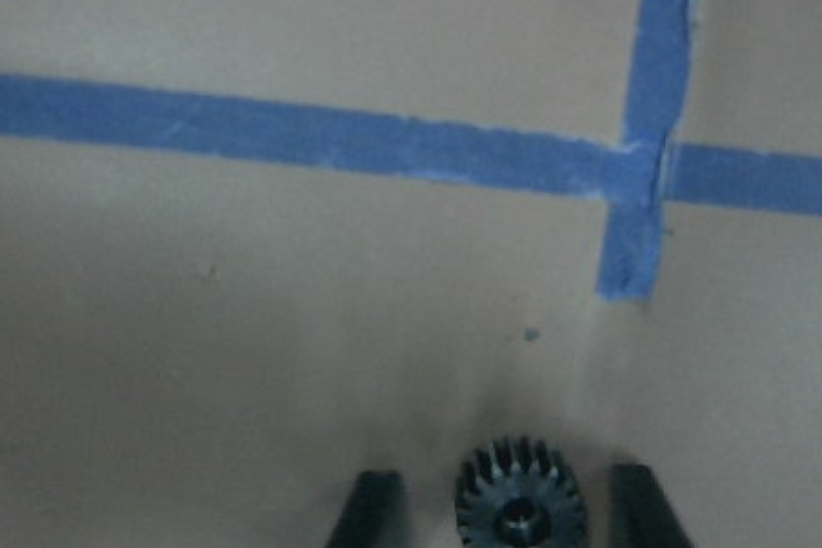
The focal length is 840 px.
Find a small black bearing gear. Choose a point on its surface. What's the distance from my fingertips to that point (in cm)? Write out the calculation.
Where the fingertips would meet: at (499, 513), depth ≈ 16.0 cm
Small black bearing gear: at (521, 507), depth ≈ 14.6 cm
Forward = object depth - fingertip depth = 14.6 - 16.0 = -1.4 cm
Right of the fingertips ≈ 0.3 cm
Down from the fingertips ≈ -0.6 cm
Distance = √(forward² + right² + down²) = √((-1.4)² + 0.3² + (-0.6)²) = 1.6 cm
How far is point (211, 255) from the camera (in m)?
0.142
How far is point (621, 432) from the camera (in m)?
0.150
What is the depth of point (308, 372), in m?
0.146
